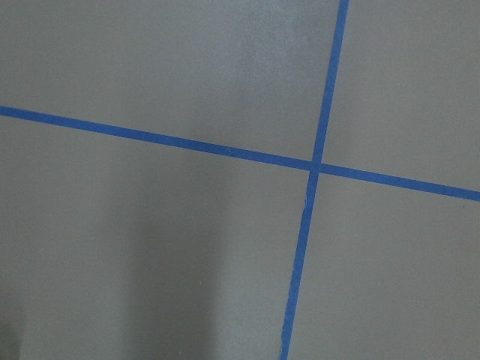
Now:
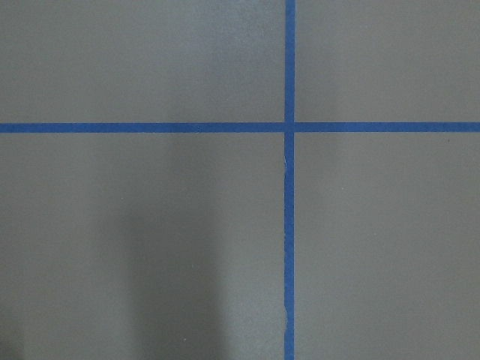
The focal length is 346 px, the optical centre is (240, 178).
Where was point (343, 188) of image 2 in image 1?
[356, 234]
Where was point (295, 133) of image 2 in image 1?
[320, 174]
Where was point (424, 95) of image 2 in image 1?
[448, 159]
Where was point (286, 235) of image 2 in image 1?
[294, 269]
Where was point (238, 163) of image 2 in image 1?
[261, 192]
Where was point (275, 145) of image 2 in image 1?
[299, 182]
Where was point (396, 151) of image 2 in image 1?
[412, 208]
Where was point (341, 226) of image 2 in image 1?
[348, 270]
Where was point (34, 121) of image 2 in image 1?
[73, 118]
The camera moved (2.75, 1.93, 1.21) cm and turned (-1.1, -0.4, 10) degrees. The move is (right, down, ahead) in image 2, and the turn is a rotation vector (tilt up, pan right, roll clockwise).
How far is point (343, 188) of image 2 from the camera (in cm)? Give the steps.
Same point in image 1: (356, 234)
Lens distortion: small
With the camera's turn undone = (356, 234) rotated by (1.1, 0.4, -10) degrees = (366, 206)
Parallax in x = 366 - 343 = 23 px
Pixels from centre = 366 - 240 = 126 px
Depth = (focal length * move right - pixels from centre * move ahead) / parallax = (346 * 2.75 - 126 * 1.21) / 23 = (951.5 - 152.46) / 23 = 799.04 / 23 = 34.7 cm
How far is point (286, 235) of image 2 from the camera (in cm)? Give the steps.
Same point in image 1: (294, 269)
Lens distortion: small
With the camera's turn undone = (294, 269) rotated by (1.1, 0.4, -10) degrees = (311, 251)
Parallax in x = 311 - 286 = 25 px
Pixels from centre = 311 - 240 = 71 px
Depth = (focal length * move right - pixels from centre * move ahead) / parallax = (346 * 2.75 - 71 * 1.21) / 25 = (951.5 - 85.91) / 25 = 865.59 / 25 = 34.6 cm
